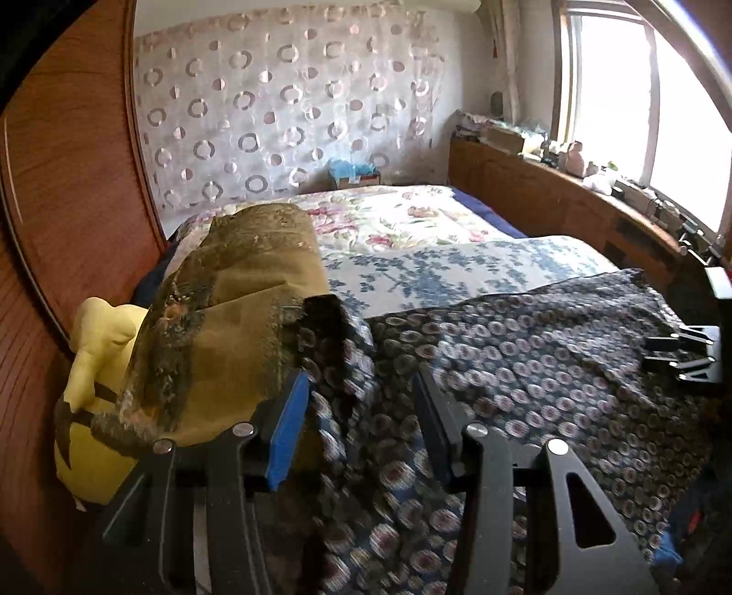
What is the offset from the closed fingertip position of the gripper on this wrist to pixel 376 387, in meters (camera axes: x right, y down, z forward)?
(0.011, 0.013, 0.036)

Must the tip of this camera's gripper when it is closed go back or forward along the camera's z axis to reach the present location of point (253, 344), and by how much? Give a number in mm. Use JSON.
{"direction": "forward", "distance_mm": 36}

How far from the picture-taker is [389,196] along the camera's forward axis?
4.249 ft

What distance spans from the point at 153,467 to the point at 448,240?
39.82 inches

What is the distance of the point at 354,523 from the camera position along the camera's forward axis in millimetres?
104

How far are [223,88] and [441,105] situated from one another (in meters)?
1.579

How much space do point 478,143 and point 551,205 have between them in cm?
75.5

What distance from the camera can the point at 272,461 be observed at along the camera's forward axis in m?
0.067

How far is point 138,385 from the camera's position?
0.164 metres

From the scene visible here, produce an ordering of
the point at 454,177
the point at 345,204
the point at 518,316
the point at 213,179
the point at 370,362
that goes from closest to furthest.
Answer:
the point at 370,362
the point at 518,316
the point at 345,204
the point at 213,179
the point at 454,177

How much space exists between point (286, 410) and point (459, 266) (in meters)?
0.304

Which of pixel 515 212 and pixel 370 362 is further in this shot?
pixel 515 212

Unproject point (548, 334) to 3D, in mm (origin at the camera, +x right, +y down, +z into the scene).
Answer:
(185, 25, 231)

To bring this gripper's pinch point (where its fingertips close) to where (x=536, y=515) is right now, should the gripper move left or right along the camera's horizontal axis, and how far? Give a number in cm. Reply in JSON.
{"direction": "right", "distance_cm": 4.7}

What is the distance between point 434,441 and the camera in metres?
0.079

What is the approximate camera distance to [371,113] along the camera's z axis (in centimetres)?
165.0

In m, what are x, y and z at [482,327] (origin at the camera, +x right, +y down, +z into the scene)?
(0.107, 0.017, 0.228)

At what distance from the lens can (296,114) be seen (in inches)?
60.12

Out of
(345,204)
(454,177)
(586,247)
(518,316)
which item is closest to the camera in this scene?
(518,316)

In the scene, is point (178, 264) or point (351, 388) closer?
point (351, 388)

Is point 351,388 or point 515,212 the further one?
point 515,212

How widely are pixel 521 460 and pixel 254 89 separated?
2044mm

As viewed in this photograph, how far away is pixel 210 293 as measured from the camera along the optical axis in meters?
0.214

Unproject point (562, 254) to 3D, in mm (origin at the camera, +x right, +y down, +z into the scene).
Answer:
(345, -90, 381)

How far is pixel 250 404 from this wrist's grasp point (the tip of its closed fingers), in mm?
60

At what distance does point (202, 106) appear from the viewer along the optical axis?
4.147 ft

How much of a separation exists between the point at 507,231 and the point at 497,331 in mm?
1024
